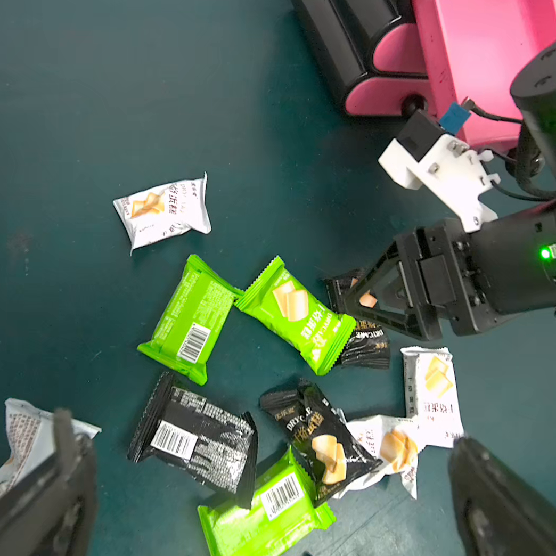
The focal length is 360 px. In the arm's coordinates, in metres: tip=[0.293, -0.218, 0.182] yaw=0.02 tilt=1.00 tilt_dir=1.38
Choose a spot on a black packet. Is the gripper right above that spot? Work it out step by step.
Black packet: at (203, 440)
Spot straight below the gripper: (198, 458)
Error right in the picture: about 0.001 m
Error up in the picture: about 0.009 m
Picture right, in the arm's axes = (cos(yaw), sin(yaw)) = (cos(0.02), sin(0.02)) = (1.000, 0.020)
Picture up, in the arm's axes = (-sin(yaw), cos(yaw)) = (-0.020, 1.000)
Move = error right * picture right + error up * picture up = 0.001 * (1.000, 0.020) + 0.009 * (-0.020, 1.000) = (0.001, 0.009) m
Goal = tip + move = (0.293, -0.218) + (0.001, 0.009) = (0.294, -0.209) m
Distance to move = sqrt(0.001^2 + 0.009^2) = 0.009 m
Lined up (within 0.02 m)? 0.009 < 0.02, so yes
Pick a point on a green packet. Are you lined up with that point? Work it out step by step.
Green packet: at (278, 300)
Spot straight below the gripper: (198, 458)
Error right in the picture: about 0.052 m
Error up in the picture: about 0.104 m
Picture right, in the arm's axes = (cos(yaw), sin(yaw)) = (cos(0.02), sin(0.02)) = (1.000, 0.020)
Picture up, in the arm's axes = (-sin(yaw), cos(yaw)) = (-0.020, 1.000)
Move = error right * picture right + error up * picture up = 0.052 * (1.000, 0.020) + 0.104 * (-0.020, 1.000) = (0.050, 0.105) m
Goal = tip + move = (0.293, -0.218) + (0.050, 0.105) = (0.343, -0.113) m
Distance to move = sqrt(0.050^2 + 0.105^2) = 0.116 m
Lined up (within 0.02 m)? 0.116 >= 0.02, so no
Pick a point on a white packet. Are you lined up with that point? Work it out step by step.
White packet: at (161, 212)
Spot straight below the gripper: (198, 458)
Error right in the picture: about -0.046 m
Error up in the picture: about 0.161 m
Picture right, in the arm's axes = (cos(yaw), sin(yaw)) = (cos(0.02), sin(0.02)) = (1.000, 0.020)
Picture up, in the arm's axes = (-sin(yaw), cos(yaw)) = (-0.020, 1.000)
Move = error right * picture right + error up * picture up = -0.046 * (1.000, 0.020) + 0.161 * (-0.020, 1.000) = (-0.049, 0.160) m
Goal = tip + move = (0.293, -0.218) + (-0.049, 0.160) = (0.244, -0.058) m
Distance to move = sqrt((-0.049)^2 + 0.160^2) = 0.167 m
Lined up (within 0.02 m)? 0.167 >= 0.02, so no
